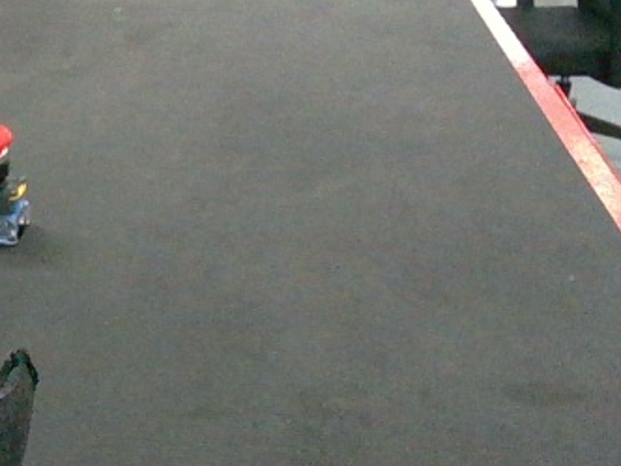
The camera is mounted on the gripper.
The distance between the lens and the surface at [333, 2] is 41.2 in.
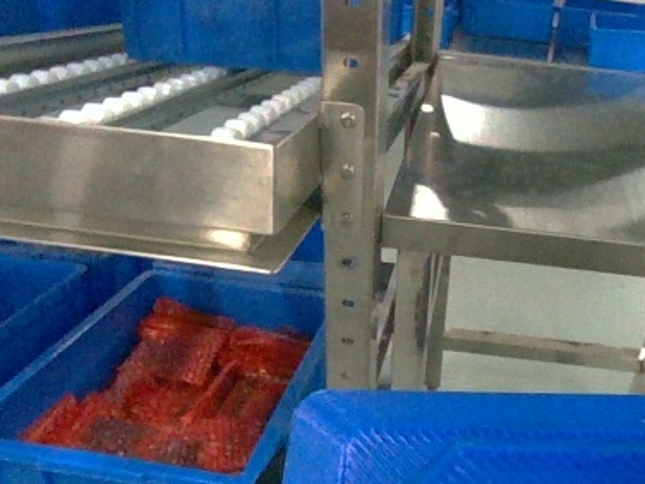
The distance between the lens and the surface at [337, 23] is 22.6 in.
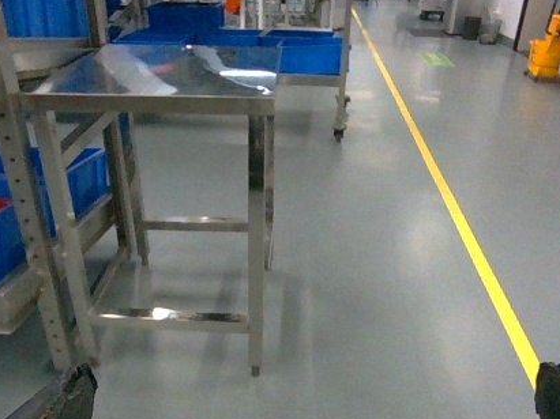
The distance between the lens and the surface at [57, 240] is 53.4 in.
